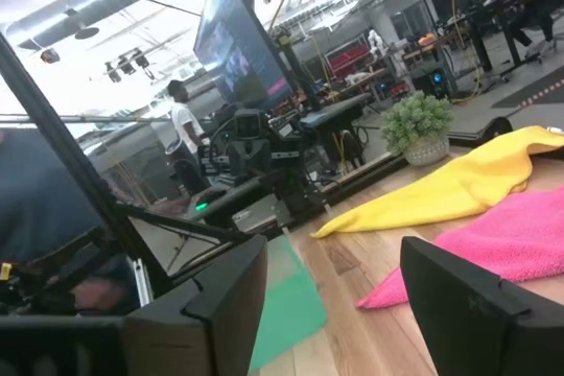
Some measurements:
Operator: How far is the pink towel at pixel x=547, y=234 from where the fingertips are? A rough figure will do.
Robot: 34 cm.
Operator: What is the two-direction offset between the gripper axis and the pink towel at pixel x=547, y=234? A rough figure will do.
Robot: Right by 24 cm and down by 11 cm.
